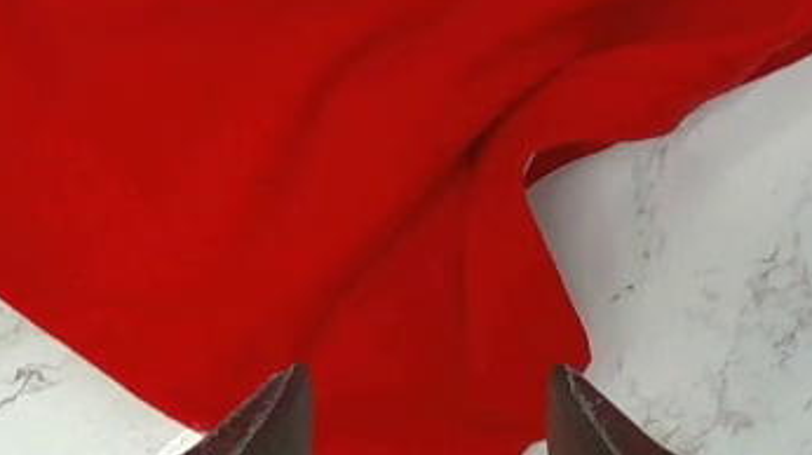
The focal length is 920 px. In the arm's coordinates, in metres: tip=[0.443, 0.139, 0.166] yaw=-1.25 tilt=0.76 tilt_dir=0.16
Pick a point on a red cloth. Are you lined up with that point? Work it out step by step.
Red cloth: at (217, 92)
Where the gripper would land, going straight down: (369, 294)
Gap right in the picture ≈ -0.042 m
Gap up in the picture ≈ 0.059 m
Picture right, in the arm's axes = (cos(yaw), sin(yaw)) = (cos(-1.25), sin(-1.25)) = (0.315, -0.949)
Picture up, in the arm's axes = (-sin(yaw), cos(yaw)) = (0.949, 0.315)
Move = gap right × picture right + gap up × picture up = -0.042 × (0.315, -0.949) + 0.059 × (0.949, 0.315) = (0.043, 0.058) m
New position = tip + move = (0.443, 0.139) + (0.043, 0.058) = (0.486, 0.197) m
Distance to move = √(0.043² + 0.058²) = 0.072 m
Lined up (within 0.02 m)? 0.072 ≥ 0.02, so no
